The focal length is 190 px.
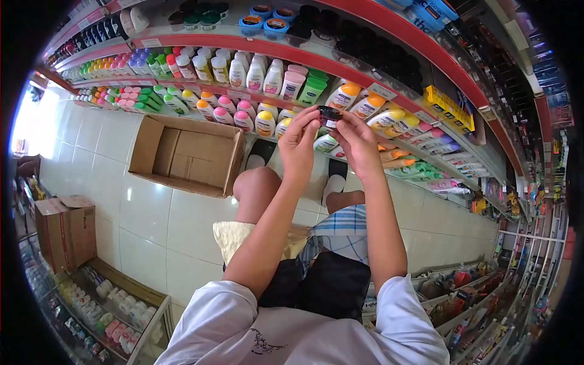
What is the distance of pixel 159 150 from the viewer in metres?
0.77

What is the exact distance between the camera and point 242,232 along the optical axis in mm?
373

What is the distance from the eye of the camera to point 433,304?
0.71 meters

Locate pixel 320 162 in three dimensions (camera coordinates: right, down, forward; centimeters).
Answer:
(13.7, -11.8, 102.3)

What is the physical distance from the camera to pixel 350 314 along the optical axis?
37.1cm

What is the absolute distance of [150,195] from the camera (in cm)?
186.6

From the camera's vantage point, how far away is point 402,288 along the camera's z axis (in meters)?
0.27

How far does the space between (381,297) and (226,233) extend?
36.1 cm

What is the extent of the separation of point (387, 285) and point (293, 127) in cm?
36.8

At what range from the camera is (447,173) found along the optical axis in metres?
0.80

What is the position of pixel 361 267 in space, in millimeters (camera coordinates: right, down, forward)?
(165, 213, 417)

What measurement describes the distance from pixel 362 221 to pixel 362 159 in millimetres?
183

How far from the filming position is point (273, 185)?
1.313ft

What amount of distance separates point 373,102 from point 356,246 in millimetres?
390

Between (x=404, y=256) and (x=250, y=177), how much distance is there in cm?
39.4

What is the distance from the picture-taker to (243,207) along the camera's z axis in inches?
15.57

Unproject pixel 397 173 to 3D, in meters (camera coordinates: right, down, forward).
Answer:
(0.565, -0.057, 0.933)
